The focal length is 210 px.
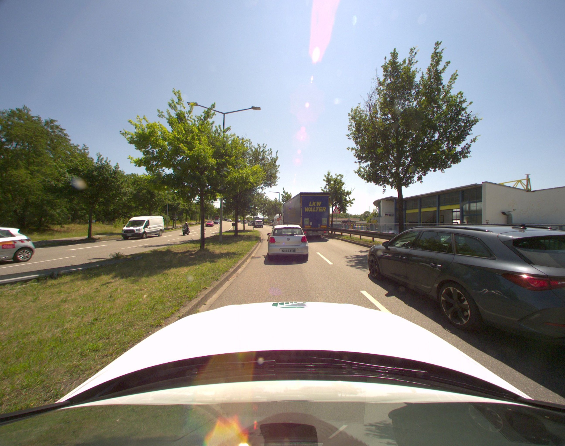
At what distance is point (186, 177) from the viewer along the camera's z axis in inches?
337

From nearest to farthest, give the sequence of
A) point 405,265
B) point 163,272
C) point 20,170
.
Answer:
point 405,265 < point 163,272 < point 20,170

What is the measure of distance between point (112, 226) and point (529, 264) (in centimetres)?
4896

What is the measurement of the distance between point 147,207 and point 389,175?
3371 centimetres

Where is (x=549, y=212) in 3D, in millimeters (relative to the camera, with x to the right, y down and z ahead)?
(26892, -928, 21639)

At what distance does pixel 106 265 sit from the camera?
7.18 m

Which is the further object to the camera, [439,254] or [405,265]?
[405,265]

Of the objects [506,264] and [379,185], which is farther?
[379,185]

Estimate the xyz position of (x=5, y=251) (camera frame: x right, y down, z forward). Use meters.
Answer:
(-11.41, 1.18, 8.58)

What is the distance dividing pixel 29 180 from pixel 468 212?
46.4 meters

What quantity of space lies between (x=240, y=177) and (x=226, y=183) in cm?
122

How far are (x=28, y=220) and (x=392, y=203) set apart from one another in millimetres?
49360

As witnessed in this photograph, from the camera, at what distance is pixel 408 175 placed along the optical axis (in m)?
11.1

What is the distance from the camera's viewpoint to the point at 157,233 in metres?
25.6

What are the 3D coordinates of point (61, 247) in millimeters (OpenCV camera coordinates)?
(-16988, 1908, 15941)

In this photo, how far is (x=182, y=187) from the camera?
30.3ft

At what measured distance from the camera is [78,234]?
82.1 feet

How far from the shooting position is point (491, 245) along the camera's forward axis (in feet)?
8.85

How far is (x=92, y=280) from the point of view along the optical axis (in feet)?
17.6

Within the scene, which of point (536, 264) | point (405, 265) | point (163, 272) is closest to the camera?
point (536, 264)

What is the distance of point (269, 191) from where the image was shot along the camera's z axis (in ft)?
175

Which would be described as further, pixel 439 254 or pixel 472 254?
pixel 439 254

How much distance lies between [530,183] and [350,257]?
85.8 feet
